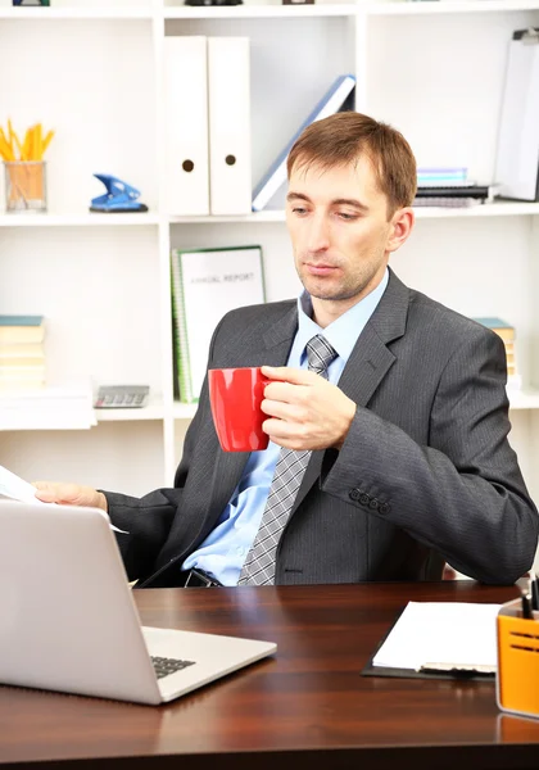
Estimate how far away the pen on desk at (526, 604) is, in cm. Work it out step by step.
Endpoints: (525, 592), (527, 619)
Actual size ≈ 2.6 cm
Size in the image = sqrt((527 - 525)^2 + (619 - 592)^2) = 27 px
Focal length ≈ 1180 px
Depth = focal length * actual size / size in the image = 1180 * 2.6 / 27 = 113.6 cm
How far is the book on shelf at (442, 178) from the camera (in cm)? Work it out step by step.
Endpoints: (417, 177), (468, 176)
Actual size ≈ 13.0 cm
Size in the image = sqrt((468 - 417)^2 + (177 - 176)^2) = 51 px
Depth = focal length * actual size / size in the image = 1180 * 13.0 / 51 = 300.8 cm
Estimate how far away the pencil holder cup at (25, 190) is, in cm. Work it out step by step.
Endpoints: (24, 161), (24, 211)
Actual size ≈ 12.7 cm
Size in the image = 211 - 161 = 50 px
Depth = focal length * actual size / size in the image = 1180 * 12.7 / 50 = 299.7 cm
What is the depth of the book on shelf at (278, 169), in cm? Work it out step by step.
Endpoints: (354, 76), (253, 212)
Actual size ≈ 43.0 cm
Size in the image = sqrt((354 - 253)^2 + (212 - 76)^2) = 169 px
Depth = focal length * actual size / size in the image = 1180 * 43.0 / 169 = 300.2 cm
